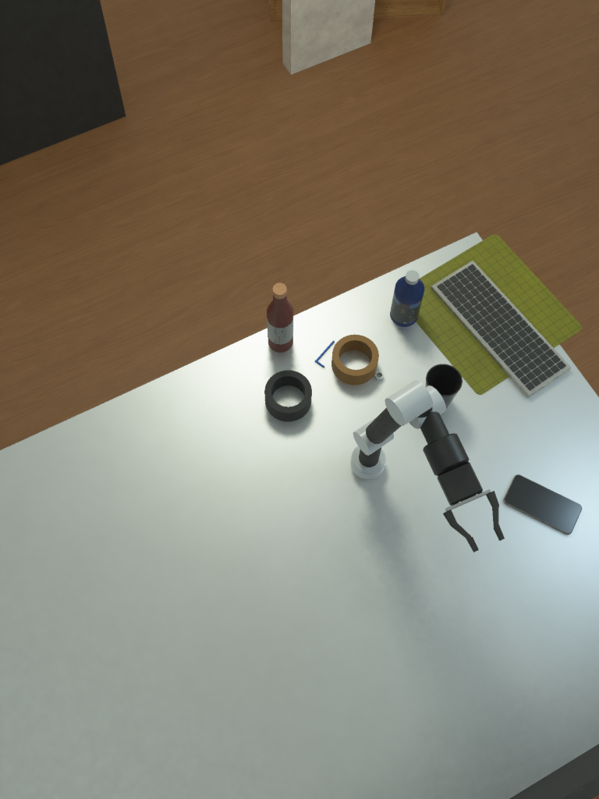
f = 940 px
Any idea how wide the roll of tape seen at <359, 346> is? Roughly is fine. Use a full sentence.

A gripper closing on the roll of tape seen at <359, 346> needs an opening of about 0.1 m.

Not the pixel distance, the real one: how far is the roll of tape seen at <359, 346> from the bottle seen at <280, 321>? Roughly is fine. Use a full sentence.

The distance of the roll of tape seen at <359, 346> from the bottle seen at <280, 321> is about 0.2 m.

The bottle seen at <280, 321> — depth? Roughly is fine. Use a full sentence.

The bottle seen at <280, 321> sits 2.1 m from the camera.

